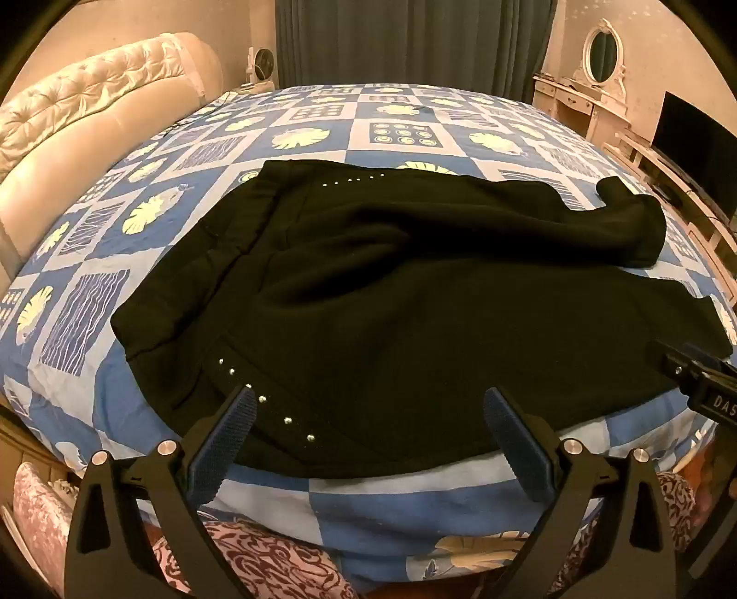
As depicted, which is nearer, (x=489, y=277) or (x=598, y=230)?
(x=489, y=277)

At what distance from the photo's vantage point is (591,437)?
0.148 metres

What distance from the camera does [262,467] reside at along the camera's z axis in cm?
14.3

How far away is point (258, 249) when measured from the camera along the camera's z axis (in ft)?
0.855

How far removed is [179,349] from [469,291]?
24.4 cm

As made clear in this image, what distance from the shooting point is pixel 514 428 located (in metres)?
0.081

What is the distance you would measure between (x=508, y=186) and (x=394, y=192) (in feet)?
0.523

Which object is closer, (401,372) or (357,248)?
(401,372)

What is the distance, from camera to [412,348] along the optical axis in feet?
0.641

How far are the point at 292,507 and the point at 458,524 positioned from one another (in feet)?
0.339

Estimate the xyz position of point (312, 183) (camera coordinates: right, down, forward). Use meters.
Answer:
(-0.075, -0.162, 0.340)

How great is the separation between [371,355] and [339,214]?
0.134 meters

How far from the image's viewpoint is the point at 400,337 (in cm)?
20.1

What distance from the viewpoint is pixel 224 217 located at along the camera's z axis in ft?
0.896

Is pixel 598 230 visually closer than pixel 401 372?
No

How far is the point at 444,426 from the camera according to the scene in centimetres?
16.2

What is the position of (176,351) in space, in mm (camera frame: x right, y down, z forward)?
(-151, 35, 180)
